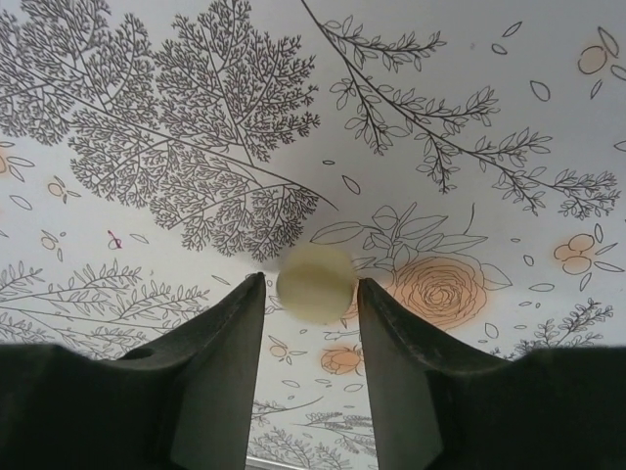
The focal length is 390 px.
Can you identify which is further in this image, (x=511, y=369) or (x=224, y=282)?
(x=224, y=282)

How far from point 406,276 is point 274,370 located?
8.4 cm

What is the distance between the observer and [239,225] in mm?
147

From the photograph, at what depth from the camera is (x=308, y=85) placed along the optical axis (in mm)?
118

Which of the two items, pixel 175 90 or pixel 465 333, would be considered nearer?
pixel 175 90

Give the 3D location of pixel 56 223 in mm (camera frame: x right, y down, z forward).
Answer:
(-106, -4, 156)

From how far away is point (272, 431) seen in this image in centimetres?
21.7

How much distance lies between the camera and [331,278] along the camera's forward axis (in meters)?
0.137

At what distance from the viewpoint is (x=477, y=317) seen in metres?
0.159

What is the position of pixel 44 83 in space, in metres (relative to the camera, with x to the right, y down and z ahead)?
(-0.089, -0.050, 0.126)

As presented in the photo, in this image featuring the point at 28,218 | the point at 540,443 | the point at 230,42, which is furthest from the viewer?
the point at 28,218

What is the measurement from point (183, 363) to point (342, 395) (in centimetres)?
14.6

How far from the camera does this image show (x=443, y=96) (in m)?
0.116

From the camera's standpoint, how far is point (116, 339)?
0.620ft

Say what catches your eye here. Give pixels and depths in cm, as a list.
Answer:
- floral table cover [470, 117]: 11.8 cm

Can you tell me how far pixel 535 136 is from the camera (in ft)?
0.391

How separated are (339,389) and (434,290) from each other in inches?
2.96

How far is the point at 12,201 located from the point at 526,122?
0.625ft
